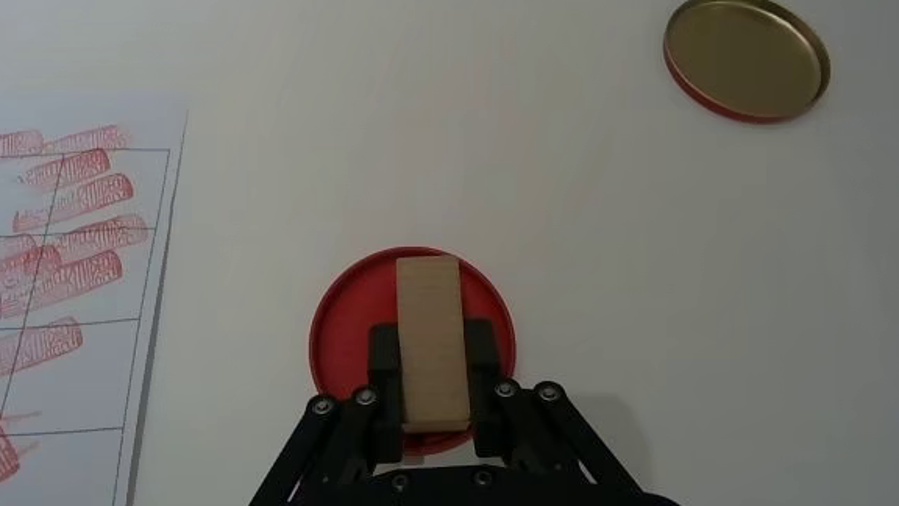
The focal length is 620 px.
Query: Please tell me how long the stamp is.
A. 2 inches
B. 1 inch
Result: A
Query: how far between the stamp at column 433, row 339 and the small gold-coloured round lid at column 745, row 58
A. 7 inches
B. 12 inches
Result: A
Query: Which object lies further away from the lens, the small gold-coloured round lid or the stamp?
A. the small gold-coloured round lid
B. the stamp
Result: A
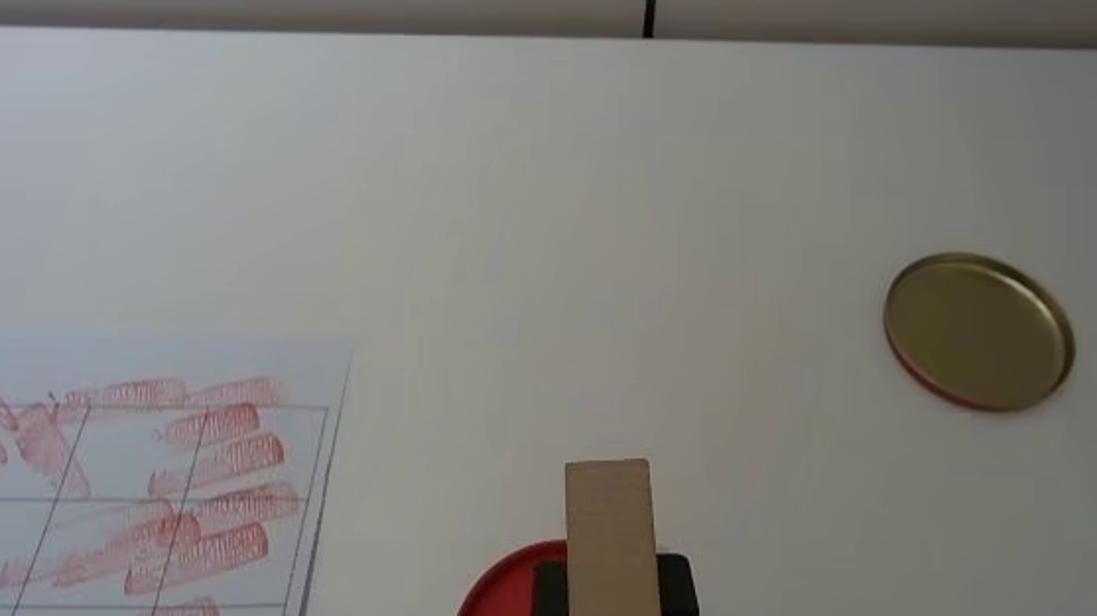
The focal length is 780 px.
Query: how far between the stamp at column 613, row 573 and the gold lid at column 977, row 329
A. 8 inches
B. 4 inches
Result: A
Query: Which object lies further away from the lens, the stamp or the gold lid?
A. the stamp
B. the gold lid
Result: B
